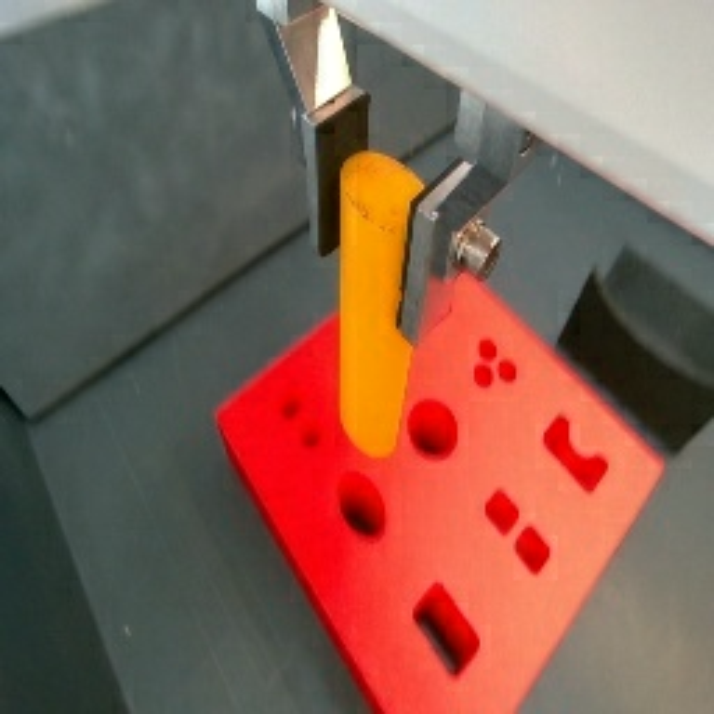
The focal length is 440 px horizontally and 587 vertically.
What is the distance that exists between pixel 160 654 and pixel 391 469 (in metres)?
0.180

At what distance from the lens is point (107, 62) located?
14.63 inches

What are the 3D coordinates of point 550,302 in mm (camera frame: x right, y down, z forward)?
(204, -44, 439)

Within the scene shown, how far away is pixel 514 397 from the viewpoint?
0.328 meters

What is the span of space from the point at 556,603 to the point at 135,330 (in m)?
0.371

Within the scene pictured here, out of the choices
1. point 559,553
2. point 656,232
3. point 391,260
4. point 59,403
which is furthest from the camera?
point 656,232

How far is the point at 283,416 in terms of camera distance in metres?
0.336

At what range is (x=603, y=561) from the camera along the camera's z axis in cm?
27.4

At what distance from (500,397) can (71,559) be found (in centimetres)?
32.7

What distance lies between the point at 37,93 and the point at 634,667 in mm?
548

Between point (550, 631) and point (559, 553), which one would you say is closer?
point (550, 631)

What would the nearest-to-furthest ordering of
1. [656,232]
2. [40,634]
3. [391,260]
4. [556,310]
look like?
1. [391,260]
2. [40,634]
3. [556,310]
4. [656,232]

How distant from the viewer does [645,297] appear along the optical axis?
0.422 m

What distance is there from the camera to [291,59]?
12.2cm

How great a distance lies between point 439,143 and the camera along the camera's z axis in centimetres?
55.9

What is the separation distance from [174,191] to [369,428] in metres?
0.310

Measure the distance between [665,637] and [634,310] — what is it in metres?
0.229

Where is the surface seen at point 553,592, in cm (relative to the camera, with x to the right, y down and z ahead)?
(12.5, 10.7, 26.5)

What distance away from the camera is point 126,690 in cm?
28.0

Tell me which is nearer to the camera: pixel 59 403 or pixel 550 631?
pixel 550 631

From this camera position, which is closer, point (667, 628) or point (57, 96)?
point (667, 628)

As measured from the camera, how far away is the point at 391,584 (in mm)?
266

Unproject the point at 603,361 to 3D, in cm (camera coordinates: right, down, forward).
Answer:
(22.5, 0.1, 38.3)
